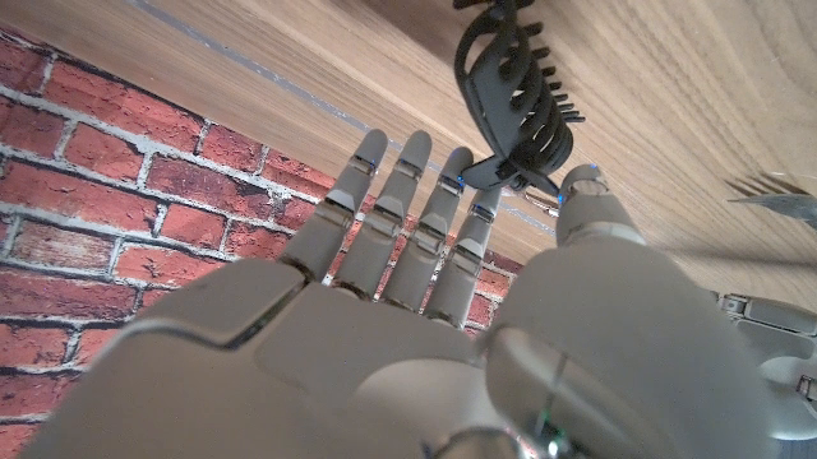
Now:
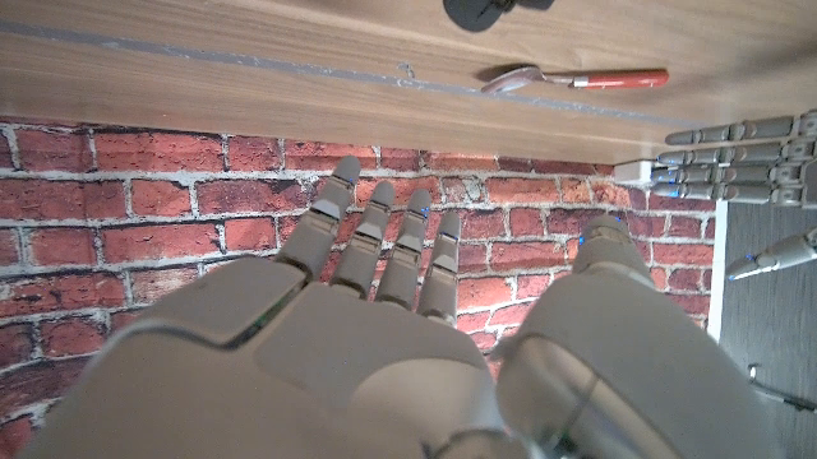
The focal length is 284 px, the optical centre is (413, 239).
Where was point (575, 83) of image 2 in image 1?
[549, 211]
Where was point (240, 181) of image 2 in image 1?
[206, 170]
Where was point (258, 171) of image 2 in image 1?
[230, 167]
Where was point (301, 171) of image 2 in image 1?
[276, 184]
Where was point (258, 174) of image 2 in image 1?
[229, 170]
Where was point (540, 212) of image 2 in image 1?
[490, 303]
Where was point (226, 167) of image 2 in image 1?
[196, 151]
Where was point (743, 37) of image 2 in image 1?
[677, 229]
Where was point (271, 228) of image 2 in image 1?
[220, 228]
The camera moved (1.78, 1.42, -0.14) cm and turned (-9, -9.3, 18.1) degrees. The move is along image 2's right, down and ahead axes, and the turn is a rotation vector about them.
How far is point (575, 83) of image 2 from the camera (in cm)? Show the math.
Match in image 1: (549, 211)
Lens distortion: small, but non-square pixels can throw off triangulation
Depth: about 30.0 cm
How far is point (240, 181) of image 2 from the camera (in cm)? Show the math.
Match in image 1: (206, 170)
Lens distortion: small
With the camera's turn undone = (206, 170) rotated by (9, 9.3, -18.1) degrees = (247, 189)
Parallax in y = 189 - 181 = 8 px, too small to triangulate
Depth: about 52.9 cm
